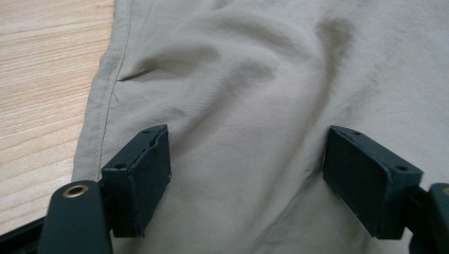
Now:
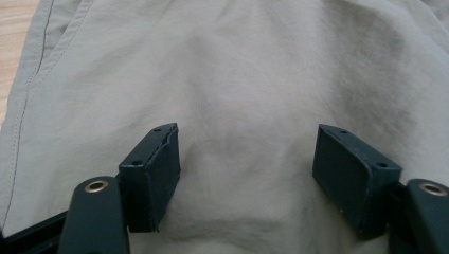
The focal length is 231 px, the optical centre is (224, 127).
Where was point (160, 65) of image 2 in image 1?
[292, 76]
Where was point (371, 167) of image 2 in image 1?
on the gripper
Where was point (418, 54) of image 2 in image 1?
out of view
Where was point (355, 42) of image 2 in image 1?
out of view
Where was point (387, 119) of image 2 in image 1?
out of view
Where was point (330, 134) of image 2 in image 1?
on the gripper
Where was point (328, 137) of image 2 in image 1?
on the gripper
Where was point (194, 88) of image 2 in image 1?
[335, 104]
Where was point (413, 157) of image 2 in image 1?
out of view
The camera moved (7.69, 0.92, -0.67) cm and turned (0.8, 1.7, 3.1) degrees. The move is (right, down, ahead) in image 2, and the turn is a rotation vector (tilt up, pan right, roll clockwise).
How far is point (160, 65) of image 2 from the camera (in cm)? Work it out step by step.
Match in image 1: (292, 76)
Lens distortion: small
Without the rotation = (292, 76) rotated by (-0.8, -1.7, -3.1) degrees = (282, 76)
Parallax in x = 282 - 160 = 122 px
Pixels from centre = 282 - 224 = 58 px
Depth = (focal length * move right - pixels from centre * move ahead) / parallax = (231 * 7.69 - 58 * (-0.67)) / 122 = (1776.39 - (-38.86)) / 122 = 1815.25 / 122 = 14.9 cm
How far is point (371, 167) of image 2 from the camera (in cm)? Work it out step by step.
Match in image 1: it moves with the camera, so can't triangulate
Estimated depth ≈ 6.7 cm
